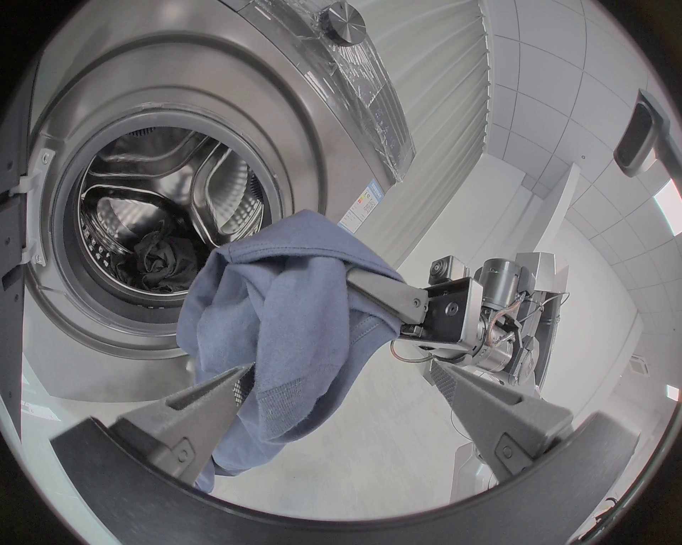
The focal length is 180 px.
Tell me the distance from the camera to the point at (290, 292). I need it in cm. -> Around 10.9 centimetres.
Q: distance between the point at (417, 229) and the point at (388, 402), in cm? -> Around 183.9 centimetres.
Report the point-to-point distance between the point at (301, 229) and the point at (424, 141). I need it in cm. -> Around 151.0 centimetres.
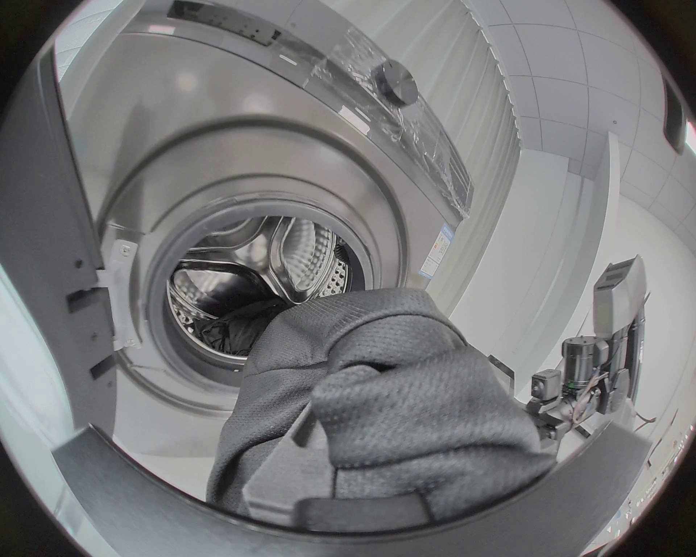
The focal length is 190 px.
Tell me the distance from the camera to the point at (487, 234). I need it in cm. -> Around 188.6 centimetres.
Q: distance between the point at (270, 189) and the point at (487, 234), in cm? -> Around 247.4 centimetres.
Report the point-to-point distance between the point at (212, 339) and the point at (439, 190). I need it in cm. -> Around 58.0 centimetres.
